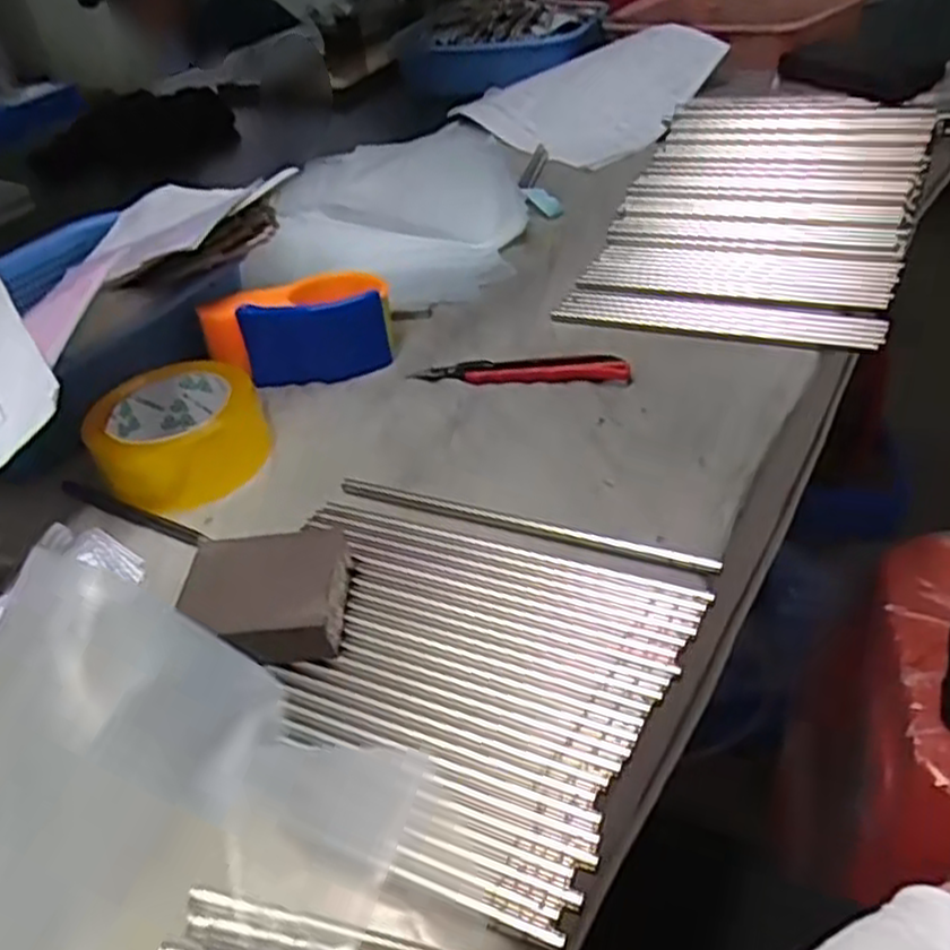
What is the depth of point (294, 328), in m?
0.60
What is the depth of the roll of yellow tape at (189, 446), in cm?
55.7
